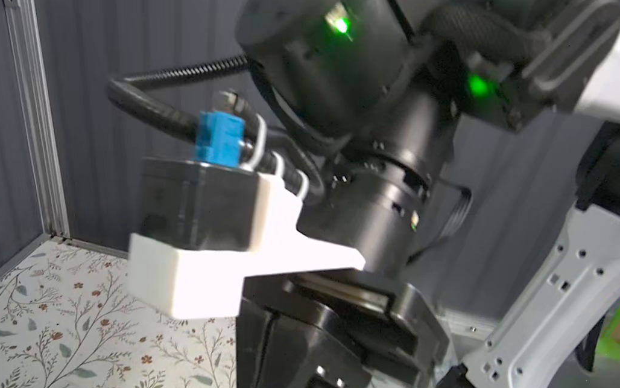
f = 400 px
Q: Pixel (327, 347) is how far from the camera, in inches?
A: 7
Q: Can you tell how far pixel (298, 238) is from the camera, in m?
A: 0.15
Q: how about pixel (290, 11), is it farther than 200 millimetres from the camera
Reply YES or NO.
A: NO
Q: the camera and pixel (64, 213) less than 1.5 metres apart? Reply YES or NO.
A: YES
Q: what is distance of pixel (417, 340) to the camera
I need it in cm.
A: 17
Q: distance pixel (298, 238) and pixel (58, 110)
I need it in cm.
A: 76
